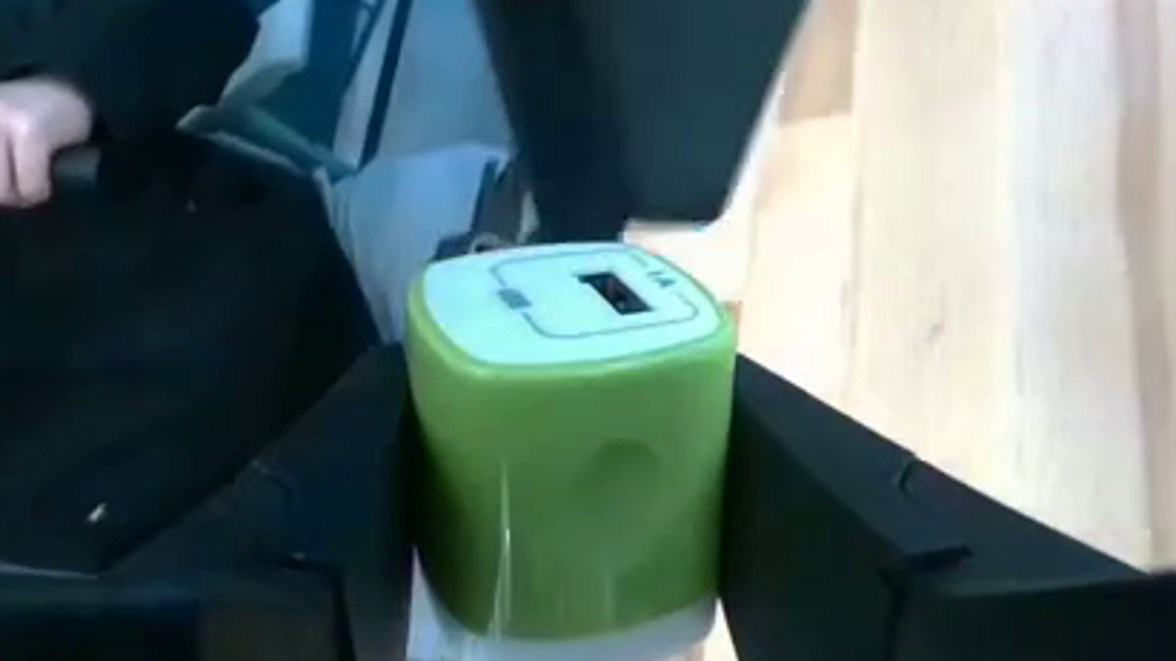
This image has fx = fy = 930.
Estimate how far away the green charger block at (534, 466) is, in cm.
8.5
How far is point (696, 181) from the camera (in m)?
0.109
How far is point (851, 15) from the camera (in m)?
0.353
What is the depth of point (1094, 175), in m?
0.271
